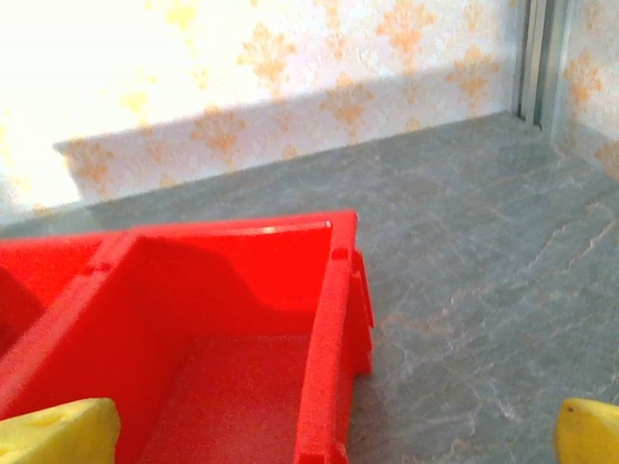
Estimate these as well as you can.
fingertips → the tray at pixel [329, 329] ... 5.6 cm
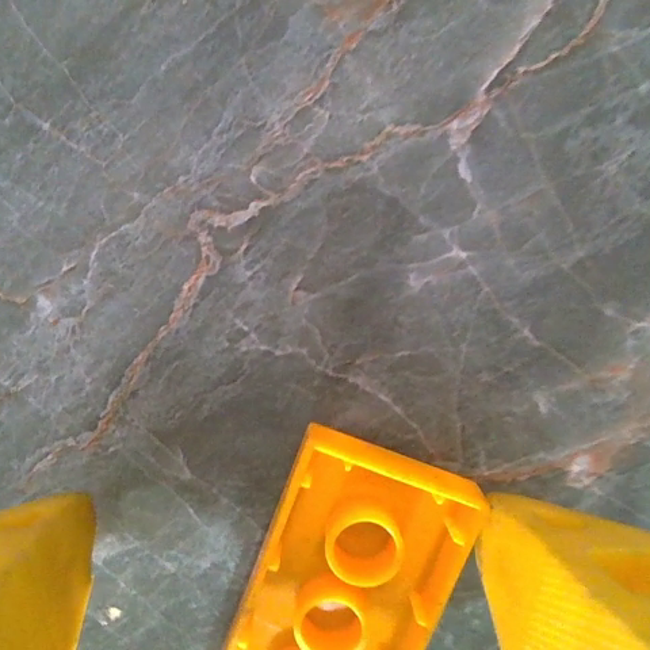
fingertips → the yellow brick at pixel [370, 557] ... 1.6 cm
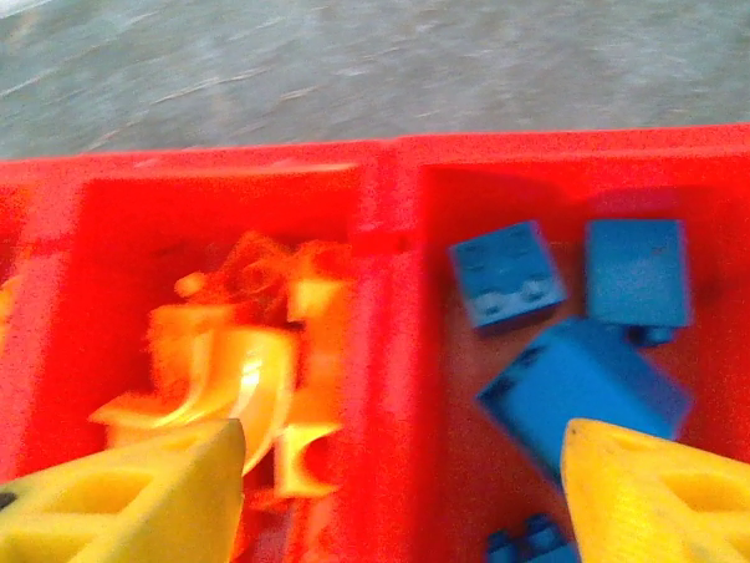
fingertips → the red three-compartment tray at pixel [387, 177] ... 8.1 cm
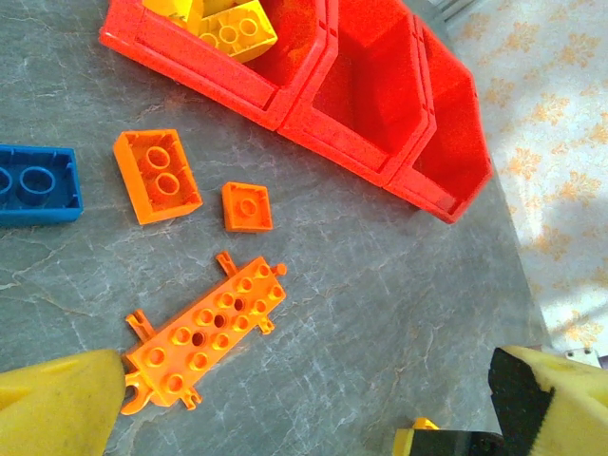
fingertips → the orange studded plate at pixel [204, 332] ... 12.1 cm
